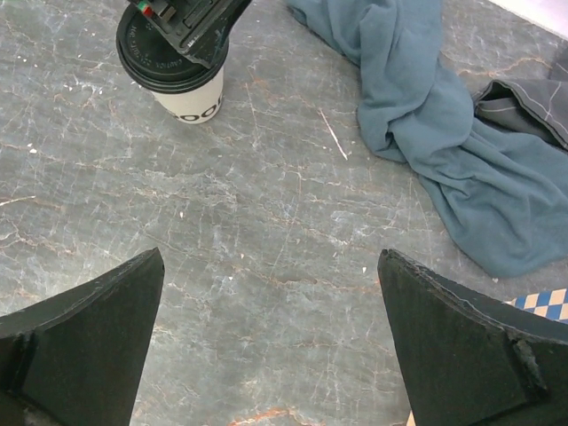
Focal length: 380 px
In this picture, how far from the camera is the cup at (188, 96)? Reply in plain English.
I'd estimate 12.7 inches.
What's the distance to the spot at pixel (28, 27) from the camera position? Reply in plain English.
I'd say 16.4 inches.
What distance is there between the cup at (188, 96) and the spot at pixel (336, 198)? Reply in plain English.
I get 7.1 inches.
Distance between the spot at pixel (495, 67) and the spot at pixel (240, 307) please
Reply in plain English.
Straight line: 17.5 inches.
